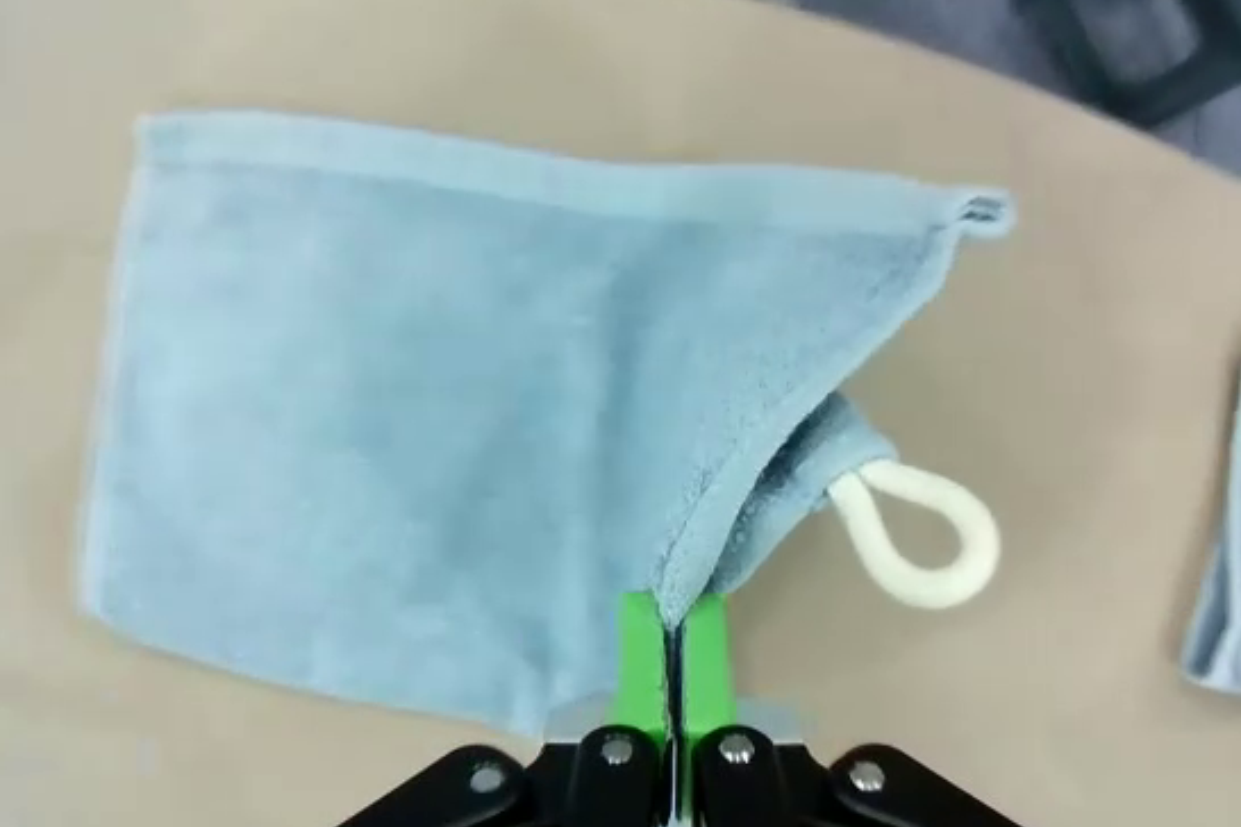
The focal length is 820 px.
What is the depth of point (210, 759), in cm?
28.7
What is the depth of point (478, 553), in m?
0.29
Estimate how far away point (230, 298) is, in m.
0.27
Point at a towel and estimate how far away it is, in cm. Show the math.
Pixel: (419, 412)
Edges: (512, 731), (569, 159)
Span in pixels = sqrt((569 - 512)^2 + (731 - 159)^2) = 575 px
Actual span: about 21.0 cm
Distance from the camera = focal length * actual span / span in pixels = 820 * 21.0 / 575 = 29.9 cm
